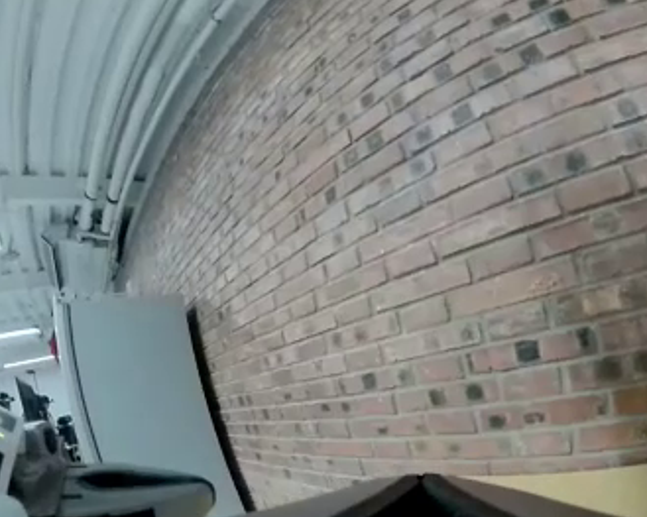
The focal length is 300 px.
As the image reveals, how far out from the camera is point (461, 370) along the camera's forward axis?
1.616ft

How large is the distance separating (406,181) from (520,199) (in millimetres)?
243

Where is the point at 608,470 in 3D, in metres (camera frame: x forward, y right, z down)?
(0.249, 0.448, 0.338)

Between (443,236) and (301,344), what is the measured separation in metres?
0.515

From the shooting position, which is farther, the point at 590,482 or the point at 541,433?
the point at 541,433

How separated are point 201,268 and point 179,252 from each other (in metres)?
0.333

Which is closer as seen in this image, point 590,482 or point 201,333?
point 590,482

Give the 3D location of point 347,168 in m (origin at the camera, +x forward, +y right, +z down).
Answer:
(0.749, 0.052, -0.223)

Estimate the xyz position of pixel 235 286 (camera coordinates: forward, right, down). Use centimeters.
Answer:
(115.2, -33.3, 9.6)

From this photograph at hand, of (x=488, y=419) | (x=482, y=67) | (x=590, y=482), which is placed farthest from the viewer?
(x=482, y=67)

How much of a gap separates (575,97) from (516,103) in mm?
107

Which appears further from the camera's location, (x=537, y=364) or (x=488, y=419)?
(x=488, y=419)

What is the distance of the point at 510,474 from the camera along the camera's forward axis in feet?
1.266

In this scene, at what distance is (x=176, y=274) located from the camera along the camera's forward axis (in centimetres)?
169.7

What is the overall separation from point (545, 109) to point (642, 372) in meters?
0.482

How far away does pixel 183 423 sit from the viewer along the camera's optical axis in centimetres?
116.0

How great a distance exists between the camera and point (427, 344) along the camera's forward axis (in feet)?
1.810

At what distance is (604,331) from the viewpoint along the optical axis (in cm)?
31.1

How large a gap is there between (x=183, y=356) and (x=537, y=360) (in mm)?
1372

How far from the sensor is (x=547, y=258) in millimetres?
397

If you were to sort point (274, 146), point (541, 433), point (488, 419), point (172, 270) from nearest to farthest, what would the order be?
point (541, 433)
point (488, 419)
point (274, 146)
point (172, 270)

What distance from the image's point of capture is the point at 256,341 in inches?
40.79

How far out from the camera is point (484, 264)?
47.8 cm
